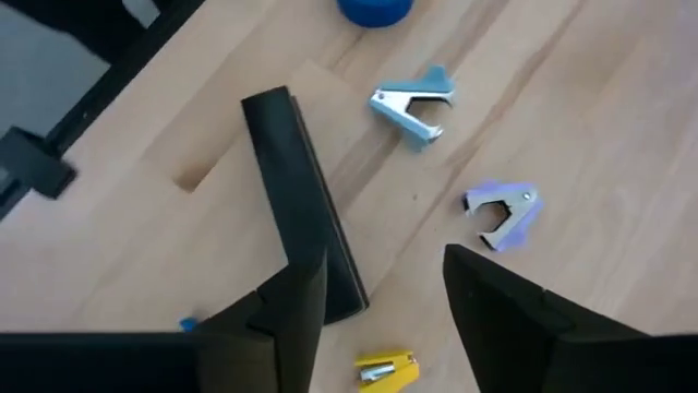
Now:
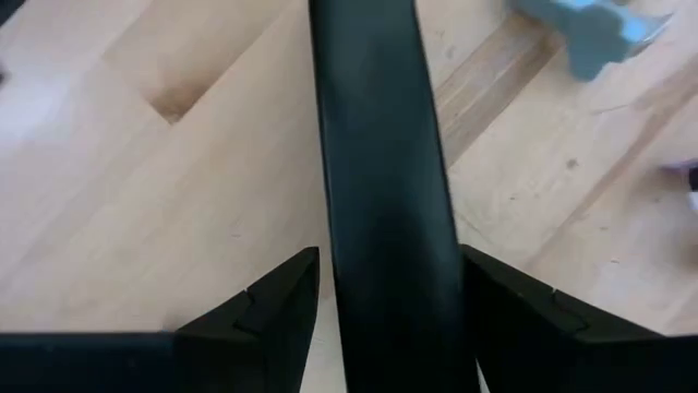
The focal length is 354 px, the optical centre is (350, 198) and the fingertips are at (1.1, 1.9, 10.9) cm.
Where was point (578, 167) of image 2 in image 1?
[419, 199]
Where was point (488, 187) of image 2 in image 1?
[373, 213]
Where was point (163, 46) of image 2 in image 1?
[179, 147]
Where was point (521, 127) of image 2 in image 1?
[388, 179]
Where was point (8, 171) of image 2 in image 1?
[86, 229]
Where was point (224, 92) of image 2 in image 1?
[219, 172]
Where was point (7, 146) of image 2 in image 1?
[85, 211]
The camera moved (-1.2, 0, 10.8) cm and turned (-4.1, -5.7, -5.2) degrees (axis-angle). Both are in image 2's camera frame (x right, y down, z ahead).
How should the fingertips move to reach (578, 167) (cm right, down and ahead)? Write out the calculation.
Same point in image 1: (419, 199)
Lens distortion: small
With the camera's turn undone = (419, 199) rotated by (4.1, 5.7, 5.2) degrees = (457, 181)
Parallax in x = 457 − 578 = -121 px
Pixels from centre = 457 − 350 = 107 px
Depth = (focal length × move right − pixels from centre × move ahead) ÷ parallax = (354 × (-1.2) − 107 × 10.8) ÷ (-121) = (-424.8 − 1155.6) ÷ (-121) = -1580.4 ÷ (-121) = 13.1 cm
Right of the camera = (x − centre x) × depth ÷ focal length = (578 − 350) × 13.1 ÷ 354 = 8.4 cm
Down from the camera = (y − centre y) × depth ÷ focal length = (167 − 198) × 13.1 ÷ 354 = -1.1 cm
Offset = (right, down, depth) − fingertips = (8.4, -1.1, 13.1) − (1.1, 1.9, 10.9) = (7.3, -3.0, 2.2) cm
Would closing now pinch that exact spot? no
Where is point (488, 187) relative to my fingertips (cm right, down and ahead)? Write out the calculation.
Same point in image 1: (373, 213)
Lens distortion: small
With the camera's turn undone = (373, 213) rotated by (4.1, 5.7, 5.2) degrees = (408, 191)
Parallax in x = 408 − 488 = -80 px
Pixels from centre = 408 − 350 = 58 px
Depth = (focal length × move right − pixels from centre × move ahead) ÷ parallax = (354 × (-1.2) − 58 × 10.8) ÷ (-80) = (-424.8 − 626.4) ÷ (-80) = -1051.2 ÷ (-80) = 13.1 cm
Right of the camera = (x − centre x) × depth ÷ focal length = (488 − 350) × 13.1 ÷ 354 = 5.1 cm
Down from the camera = (y − centre y) × depth ÷ focal length = (187 − 198) × 13.1 ÷ 354 = -0.4 cm
Offset = (right, down, depth) − fingertips = (5.1, -0.4, 13.1) − (1.1, 1.9, 10.9) = (4.0, -2.3, 2.2) cm
Would closing now pinch that exact spot? no
